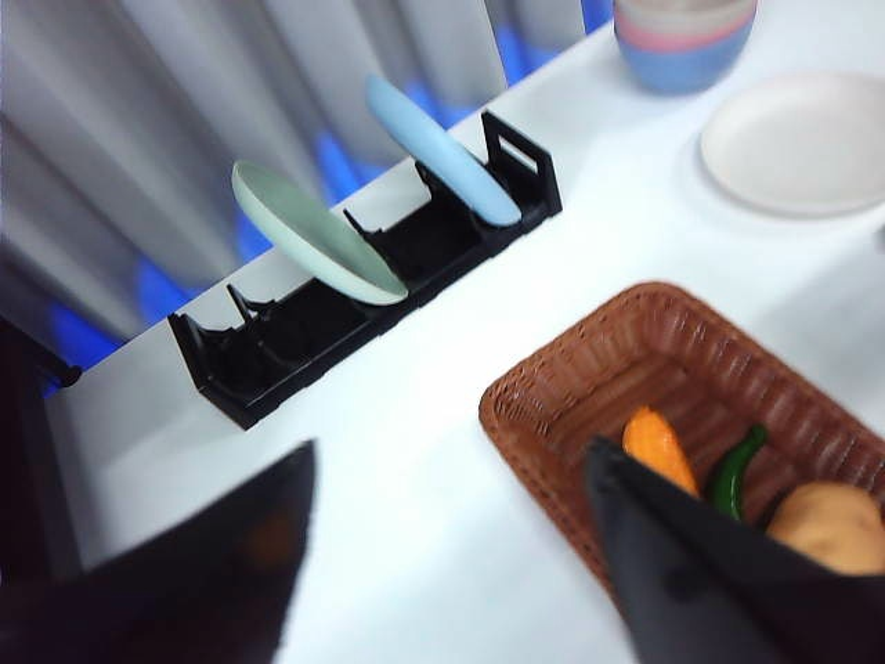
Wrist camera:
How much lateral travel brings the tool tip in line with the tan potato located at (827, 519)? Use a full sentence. The TCP must translate sideways to align with the tan potato located at (827, 519), by 21.9 cm right.
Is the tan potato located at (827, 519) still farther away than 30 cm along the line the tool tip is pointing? No.
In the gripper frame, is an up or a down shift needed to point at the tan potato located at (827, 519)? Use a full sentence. In the end effector's frame, the vertical direction toward the tan potato located at (827, 519) is down.
